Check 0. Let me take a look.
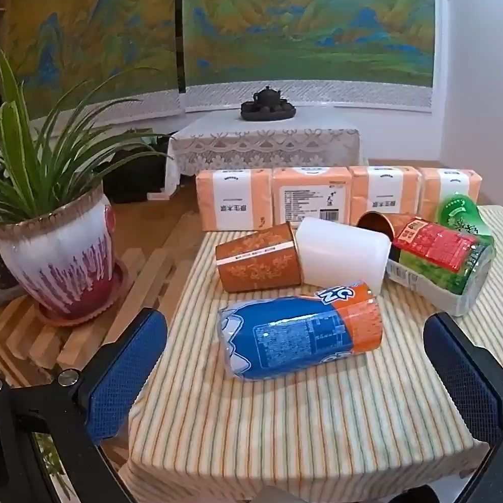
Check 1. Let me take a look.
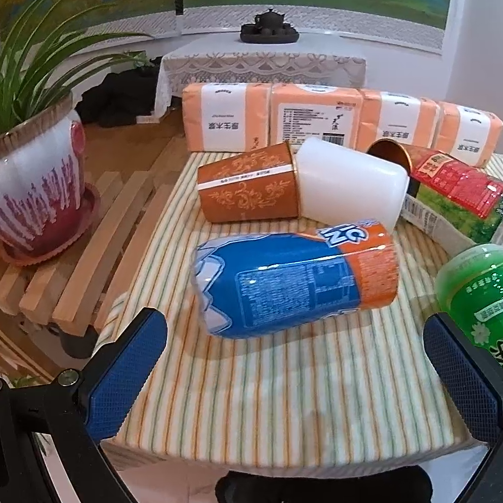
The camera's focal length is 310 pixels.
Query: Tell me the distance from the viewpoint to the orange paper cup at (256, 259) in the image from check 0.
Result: 31.9 centimetres
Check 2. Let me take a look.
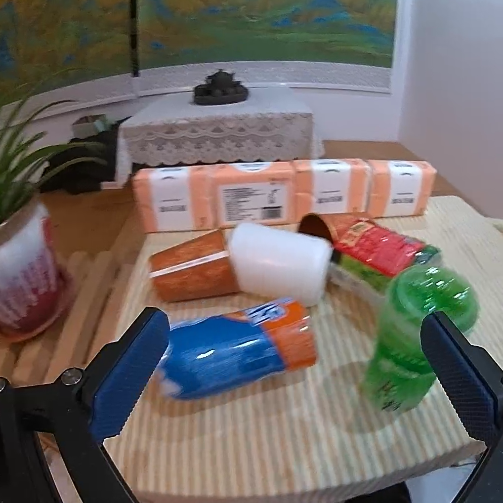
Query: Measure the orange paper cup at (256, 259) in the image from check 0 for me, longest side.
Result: 8.6 centimetres
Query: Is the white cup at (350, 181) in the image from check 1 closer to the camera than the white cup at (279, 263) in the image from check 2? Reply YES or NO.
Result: YES
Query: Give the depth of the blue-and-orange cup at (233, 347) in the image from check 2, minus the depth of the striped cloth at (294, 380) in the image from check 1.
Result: 2.8 centimetres
